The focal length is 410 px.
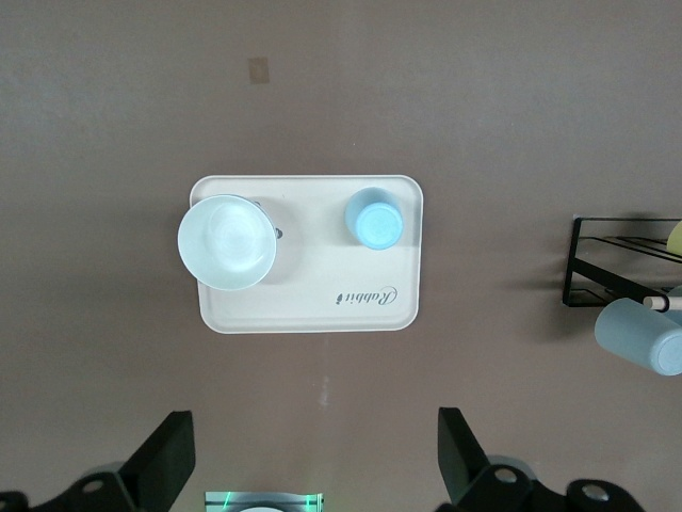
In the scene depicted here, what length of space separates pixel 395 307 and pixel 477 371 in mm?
169

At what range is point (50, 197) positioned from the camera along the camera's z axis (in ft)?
1.755

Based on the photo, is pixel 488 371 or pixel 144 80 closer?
pixel 144 80

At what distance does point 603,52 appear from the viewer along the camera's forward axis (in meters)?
0.520

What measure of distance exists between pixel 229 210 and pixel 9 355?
39.7 cm

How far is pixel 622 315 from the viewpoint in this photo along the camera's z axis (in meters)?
0.496

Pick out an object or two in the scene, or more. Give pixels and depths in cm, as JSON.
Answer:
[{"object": "light blue cup", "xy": [376, 220], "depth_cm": 47.1}, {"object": "white bowl", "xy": [226, 242], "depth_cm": 54.1}, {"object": "rack", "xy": [618, 260], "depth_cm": 59.1}, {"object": "tray", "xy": [309, 309], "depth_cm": 58.9}]

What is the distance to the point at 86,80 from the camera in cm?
50.2

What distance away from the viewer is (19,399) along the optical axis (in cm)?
60.7

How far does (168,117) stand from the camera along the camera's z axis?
0.517 m

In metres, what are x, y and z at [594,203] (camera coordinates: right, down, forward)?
(0.347, -0.080, 0.570)

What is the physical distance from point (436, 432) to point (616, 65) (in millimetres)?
575

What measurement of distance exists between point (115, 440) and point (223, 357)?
223 millimetres

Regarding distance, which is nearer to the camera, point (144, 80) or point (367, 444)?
point (144, 80)

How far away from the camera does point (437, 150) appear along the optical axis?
0.543 meters

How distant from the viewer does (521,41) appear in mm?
512

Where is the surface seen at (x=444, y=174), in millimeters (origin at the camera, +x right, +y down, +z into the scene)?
(134, -115, 551)

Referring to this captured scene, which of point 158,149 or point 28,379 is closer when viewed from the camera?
point 158,149
